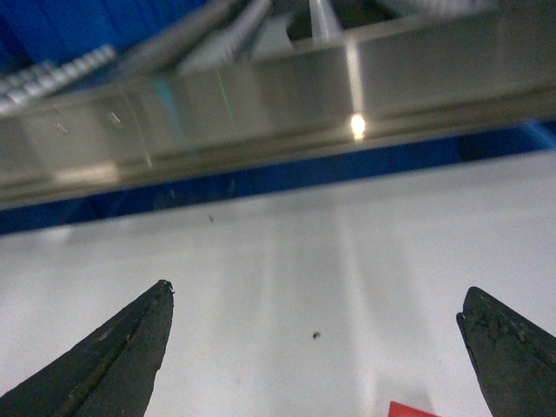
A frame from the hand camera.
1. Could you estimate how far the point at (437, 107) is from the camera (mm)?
Approximately 307 mm.
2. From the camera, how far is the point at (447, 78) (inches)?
I'd say 11.4 in.
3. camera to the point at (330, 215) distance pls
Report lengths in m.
Its depth is about 0.400 m.
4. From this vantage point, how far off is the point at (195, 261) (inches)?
I'd estimate 15.5 in.
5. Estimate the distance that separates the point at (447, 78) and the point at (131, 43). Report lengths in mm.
About 683 mm apart.
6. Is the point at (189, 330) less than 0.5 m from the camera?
Yes.
